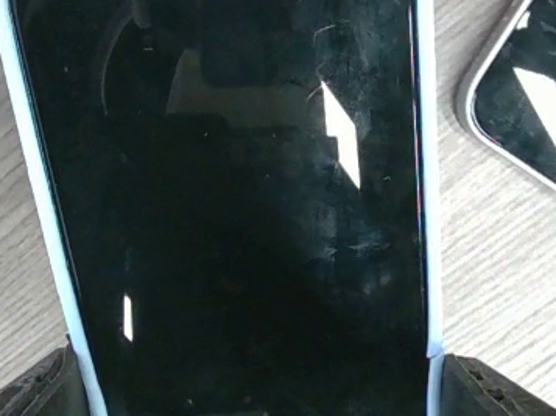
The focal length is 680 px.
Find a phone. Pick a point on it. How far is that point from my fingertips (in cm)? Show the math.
Where the fingertips would meet: at (270, 365), depth: about 14.9 cm
Phone: at (214, 31), depth: about 10.6 cm
Ahead = object depth - fingertip depth = 10.6 - 14.9 = -4.3 cm
Right of the fingertips: about -0.8 cm
Down from the fingertips: about -5.8 cm
Distance = sqrt(ahead^2 + right^2 + down^2) = sqrt((-4.3)^2 + (-0.8)^2 + (-5.8)^2) = 7.3 cm
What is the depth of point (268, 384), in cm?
13.0
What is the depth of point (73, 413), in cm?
12.5
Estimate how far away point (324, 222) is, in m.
0.120
